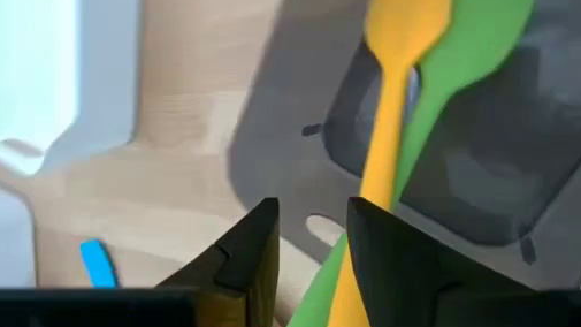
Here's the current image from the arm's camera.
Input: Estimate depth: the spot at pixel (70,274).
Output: 41.3cm.
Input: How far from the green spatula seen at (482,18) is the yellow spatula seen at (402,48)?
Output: 3.5cm.
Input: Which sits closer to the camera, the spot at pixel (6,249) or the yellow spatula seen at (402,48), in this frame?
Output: The yellow spatula seen at (402,48).
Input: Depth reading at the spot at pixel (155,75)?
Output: 29.2cm.
